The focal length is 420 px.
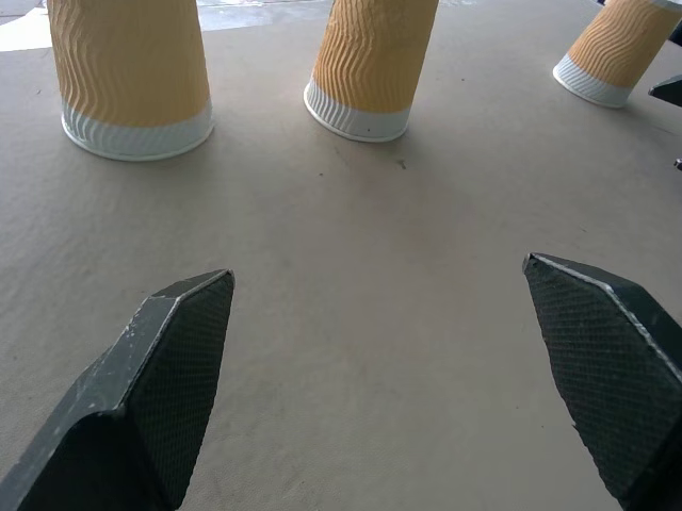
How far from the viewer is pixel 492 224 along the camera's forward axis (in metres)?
0.225

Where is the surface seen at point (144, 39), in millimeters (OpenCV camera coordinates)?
(-80, -89, 169)

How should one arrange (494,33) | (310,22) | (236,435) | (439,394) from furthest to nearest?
(494,33) → (310,22) → (439,394) → (236,435)

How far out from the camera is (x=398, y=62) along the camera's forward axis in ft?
0.749

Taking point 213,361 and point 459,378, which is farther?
point 459,378

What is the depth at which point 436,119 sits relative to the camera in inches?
11.23

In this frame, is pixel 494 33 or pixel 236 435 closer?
pixel 236 435

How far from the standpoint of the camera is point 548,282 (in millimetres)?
89

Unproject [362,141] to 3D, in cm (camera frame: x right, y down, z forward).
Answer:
(1.3, -6.8, 24.5)

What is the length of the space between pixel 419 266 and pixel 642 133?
30.0 cm

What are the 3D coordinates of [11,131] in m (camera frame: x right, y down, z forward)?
(-0.144, -0.055, 0.180)

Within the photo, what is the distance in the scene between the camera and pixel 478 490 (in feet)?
0.440

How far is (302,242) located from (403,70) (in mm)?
121

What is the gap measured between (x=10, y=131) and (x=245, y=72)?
13.3cm

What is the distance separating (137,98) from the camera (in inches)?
7.25

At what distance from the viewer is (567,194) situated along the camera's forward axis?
0.871 ft

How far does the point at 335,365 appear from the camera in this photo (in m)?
0.151

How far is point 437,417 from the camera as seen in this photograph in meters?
0.147

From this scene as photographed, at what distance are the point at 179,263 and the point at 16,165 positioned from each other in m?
0.083

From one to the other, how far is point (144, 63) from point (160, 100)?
0.017m

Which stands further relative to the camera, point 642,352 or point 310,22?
point 310,22

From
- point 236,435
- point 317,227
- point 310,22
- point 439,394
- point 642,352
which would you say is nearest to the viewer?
point 642,352

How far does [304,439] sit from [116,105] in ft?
0.528
